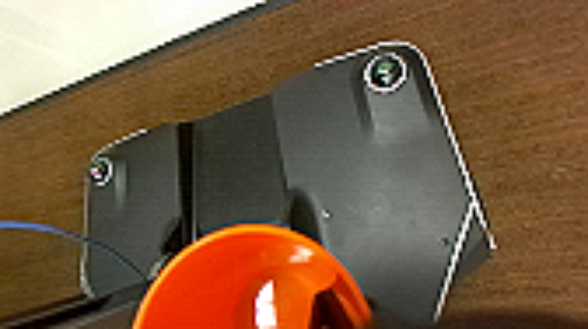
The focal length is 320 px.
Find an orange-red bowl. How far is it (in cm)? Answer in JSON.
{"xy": [236, 281], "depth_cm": 13.4}
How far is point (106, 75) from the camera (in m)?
0.975
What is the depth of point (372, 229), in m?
0.408
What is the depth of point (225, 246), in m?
0.116
